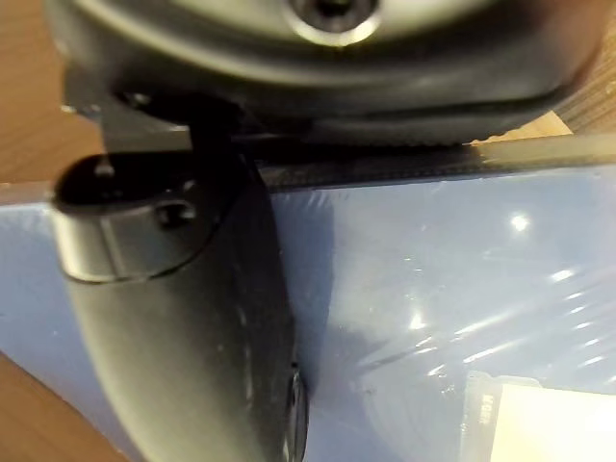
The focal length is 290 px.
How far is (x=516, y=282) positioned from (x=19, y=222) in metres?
0.14

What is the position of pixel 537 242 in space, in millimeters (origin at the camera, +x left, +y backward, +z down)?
(-55, -71, 1)

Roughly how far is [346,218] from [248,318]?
34 millimetres

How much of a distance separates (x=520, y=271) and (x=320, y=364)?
62mm

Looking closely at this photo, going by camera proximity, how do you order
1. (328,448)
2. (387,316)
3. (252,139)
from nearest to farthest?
(252,139) → (387,316) → (328,448)

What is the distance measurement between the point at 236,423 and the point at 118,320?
0.106ft

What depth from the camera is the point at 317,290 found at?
8.2cm

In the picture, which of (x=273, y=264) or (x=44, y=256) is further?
(x=44, y=256)

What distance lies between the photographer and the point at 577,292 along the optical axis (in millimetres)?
76

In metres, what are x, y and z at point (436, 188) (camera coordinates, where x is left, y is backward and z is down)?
(-0.029, -0.070, -0.011)

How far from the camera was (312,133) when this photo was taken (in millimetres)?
58

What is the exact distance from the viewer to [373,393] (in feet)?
0.31

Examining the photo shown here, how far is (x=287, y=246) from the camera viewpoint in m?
0.08

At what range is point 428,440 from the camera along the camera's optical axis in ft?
0.33

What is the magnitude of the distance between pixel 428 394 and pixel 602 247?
0.06 meters

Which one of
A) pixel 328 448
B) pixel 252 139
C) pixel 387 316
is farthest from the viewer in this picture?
pixel 328 448

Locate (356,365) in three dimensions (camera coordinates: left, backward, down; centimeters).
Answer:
(-1.3, -9.1, 4.1)

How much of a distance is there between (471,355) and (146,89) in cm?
10.2

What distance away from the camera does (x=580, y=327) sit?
0.08m

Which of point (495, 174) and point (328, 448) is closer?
point (495, 174)

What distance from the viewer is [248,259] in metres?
0.06

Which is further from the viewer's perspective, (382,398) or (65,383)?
(65,383)

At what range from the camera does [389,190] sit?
0.07 meters
